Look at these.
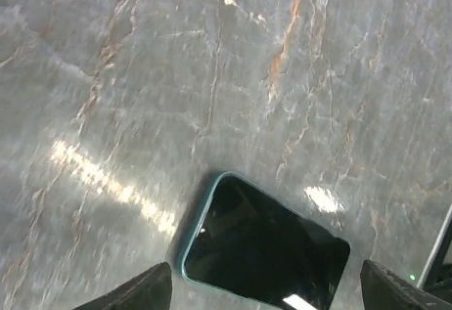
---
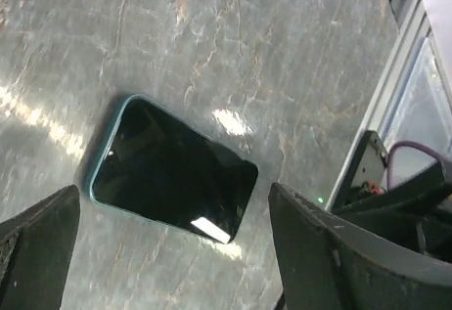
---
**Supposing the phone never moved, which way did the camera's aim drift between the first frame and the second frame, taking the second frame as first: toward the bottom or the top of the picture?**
the top

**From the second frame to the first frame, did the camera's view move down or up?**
up

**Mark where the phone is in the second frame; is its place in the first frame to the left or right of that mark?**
right

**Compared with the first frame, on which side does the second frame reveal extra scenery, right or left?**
right

